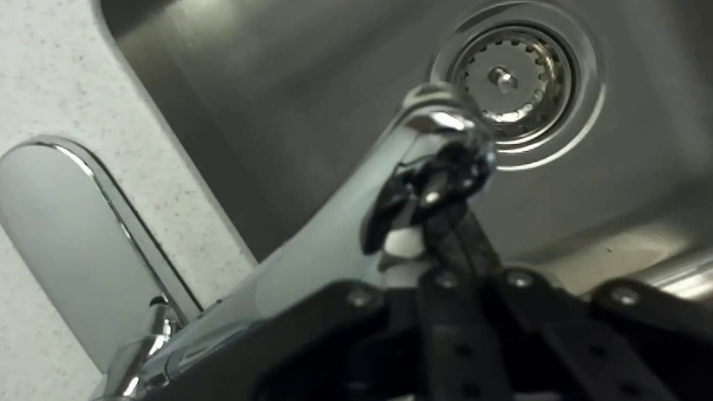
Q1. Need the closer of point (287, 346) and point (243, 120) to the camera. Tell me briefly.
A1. Point (287, 346) is nearer the lens.

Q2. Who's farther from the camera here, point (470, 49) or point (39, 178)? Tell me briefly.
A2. I'd go with point (470, 49).

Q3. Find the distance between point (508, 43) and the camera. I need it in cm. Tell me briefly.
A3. Around 43.3 cm.

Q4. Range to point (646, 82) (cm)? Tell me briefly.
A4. It's roughly 42.1 cm from the lens.

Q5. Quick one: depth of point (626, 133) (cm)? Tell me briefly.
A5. Around 44.1 cm.

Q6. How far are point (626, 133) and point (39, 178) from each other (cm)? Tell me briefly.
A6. It's about 36.6 cm.

